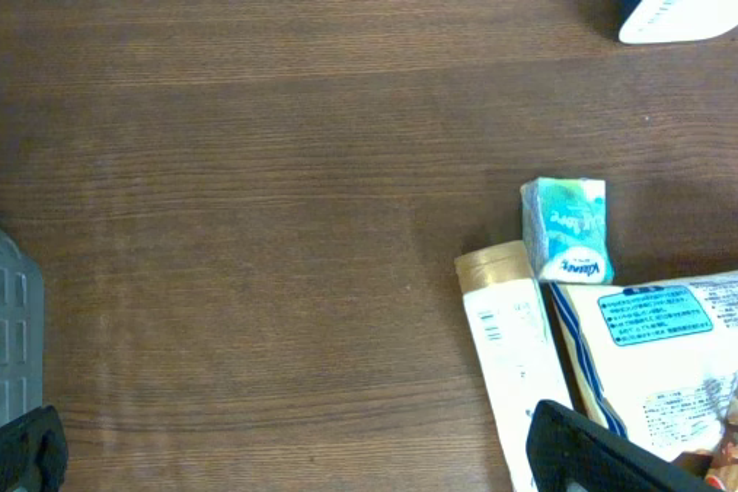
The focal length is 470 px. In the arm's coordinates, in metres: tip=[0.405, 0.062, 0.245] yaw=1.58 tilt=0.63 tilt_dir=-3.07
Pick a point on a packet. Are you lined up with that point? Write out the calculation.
Packet: at (663, 336)
Spot straight below the gripper: (313, 368)
Offset right in the picture ≈ 0.224 m
Offset up in the picture ≈ 0.022 m
Picture right, in the arm's axes = (cos(yaw), sin(yaw)) = (cos(1.58), sin(1.58)) = (-0.009, 1.000)
Picture up, in the arm's axes = (-sin(yaw), cos(yaw)) = (-1.000, -0.009)
Move = offset right · picture right + offset up · picture up = 0.224 · (-0.009, 1.000) + 0.022 · (-1.000, -0.009) = (-0.024, 0.224) m
New position = tip + move = (0.405, 0.062) + (-0.024, 0.224) = (0.381, 0.286) m
Length of the move = √((-0.024)² + 0.224²) = 0.225 m
Lined up (within 0.02 m)? 0.225 ≥ 0.02, so no
